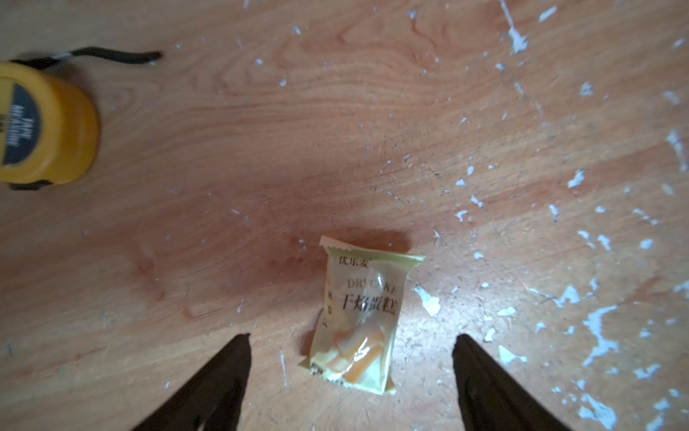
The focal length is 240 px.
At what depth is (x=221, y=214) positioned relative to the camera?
0.464 feet

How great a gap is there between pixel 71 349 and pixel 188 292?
0.084 metres

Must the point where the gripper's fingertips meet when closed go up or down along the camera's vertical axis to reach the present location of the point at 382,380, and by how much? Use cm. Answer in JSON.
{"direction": "down", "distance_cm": 3.1}

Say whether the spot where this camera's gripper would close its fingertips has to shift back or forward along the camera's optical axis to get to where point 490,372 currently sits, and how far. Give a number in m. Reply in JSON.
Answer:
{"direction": "back", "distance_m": 0.022}

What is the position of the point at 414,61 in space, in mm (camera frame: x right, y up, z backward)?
(37, 76, -133)

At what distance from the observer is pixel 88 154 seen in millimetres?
138

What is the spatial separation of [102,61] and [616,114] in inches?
11.45

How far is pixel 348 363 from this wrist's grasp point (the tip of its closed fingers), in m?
0.034

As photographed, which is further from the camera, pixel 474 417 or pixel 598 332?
pixel 598 332

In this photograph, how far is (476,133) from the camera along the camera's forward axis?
13.3 cm

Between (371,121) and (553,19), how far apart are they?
10.9 cm

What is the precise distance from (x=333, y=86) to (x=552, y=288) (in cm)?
16.1

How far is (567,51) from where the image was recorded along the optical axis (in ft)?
0.424

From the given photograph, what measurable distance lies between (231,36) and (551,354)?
0.810ft

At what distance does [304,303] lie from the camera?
141 millimetres

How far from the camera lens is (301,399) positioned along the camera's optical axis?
14.3 centimetres

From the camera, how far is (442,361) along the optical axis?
0.138m

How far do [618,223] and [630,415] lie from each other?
0.101m

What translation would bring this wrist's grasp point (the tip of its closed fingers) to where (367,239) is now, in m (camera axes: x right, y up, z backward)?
(0.011, 0.034, -0.043)

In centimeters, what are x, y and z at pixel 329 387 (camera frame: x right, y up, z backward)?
(-1.0, -9.8, -14.2)

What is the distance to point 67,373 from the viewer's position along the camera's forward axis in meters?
0.150

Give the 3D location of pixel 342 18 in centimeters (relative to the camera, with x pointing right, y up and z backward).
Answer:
(-0.3, 9.9, -13.4)

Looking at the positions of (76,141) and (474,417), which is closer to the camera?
(474,417)

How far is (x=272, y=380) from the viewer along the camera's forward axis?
0.143 meters
